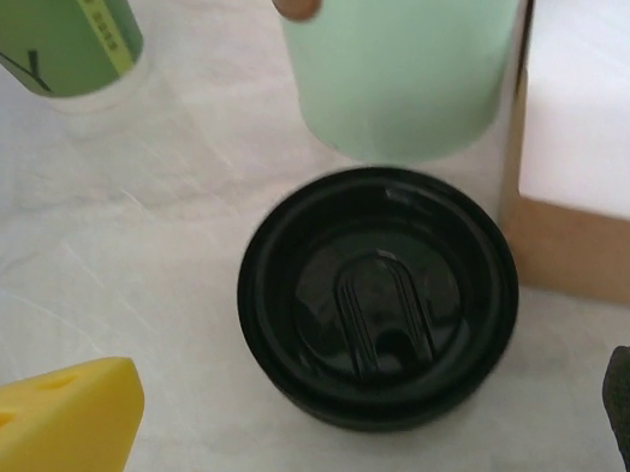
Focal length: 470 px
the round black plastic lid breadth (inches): 3.4
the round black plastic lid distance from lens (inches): 6.5
